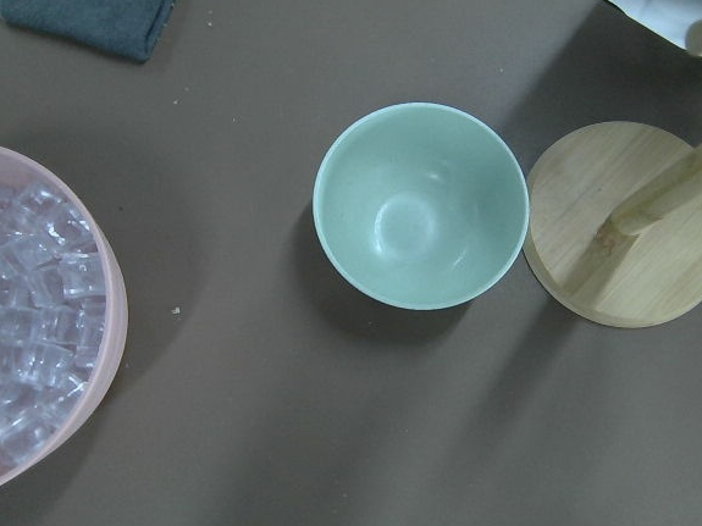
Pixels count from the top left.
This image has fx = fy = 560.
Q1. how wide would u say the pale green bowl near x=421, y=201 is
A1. Approximately 13.4 cm

